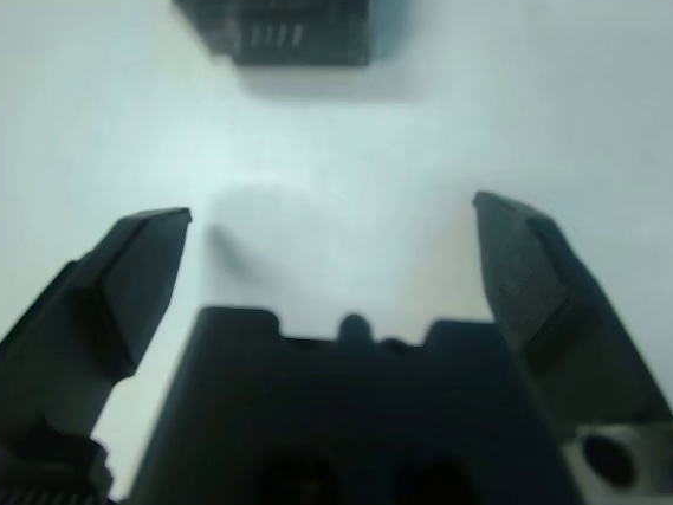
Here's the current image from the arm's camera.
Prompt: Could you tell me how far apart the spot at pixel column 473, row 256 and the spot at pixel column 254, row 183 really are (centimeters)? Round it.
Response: 9 cm

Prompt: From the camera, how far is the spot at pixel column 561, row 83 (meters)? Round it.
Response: 0.13 m

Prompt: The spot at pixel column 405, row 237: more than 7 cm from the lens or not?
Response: yes

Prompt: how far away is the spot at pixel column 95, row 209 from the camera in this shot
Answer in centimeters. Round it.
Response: 14 cm

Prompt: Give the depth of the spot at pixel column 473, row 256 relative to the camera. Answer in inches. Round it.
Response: 5 in

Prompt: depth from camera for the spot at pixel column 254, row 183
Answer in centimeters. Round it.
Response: 13 cm

